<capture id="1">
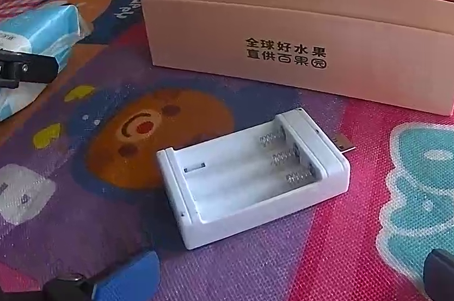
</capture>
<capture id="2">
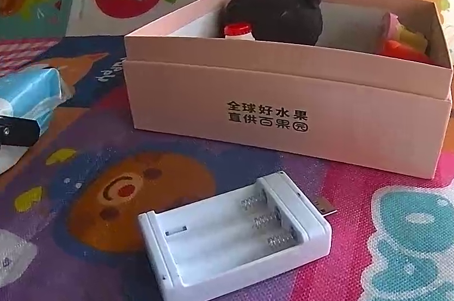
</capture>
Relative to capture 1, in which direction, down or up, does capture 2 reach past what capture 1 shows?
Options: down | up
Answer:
up
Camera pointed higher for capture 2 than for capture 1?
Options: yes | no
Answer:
yes
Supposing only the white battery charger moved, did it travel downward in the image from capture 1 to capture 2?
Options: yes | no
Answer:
yes
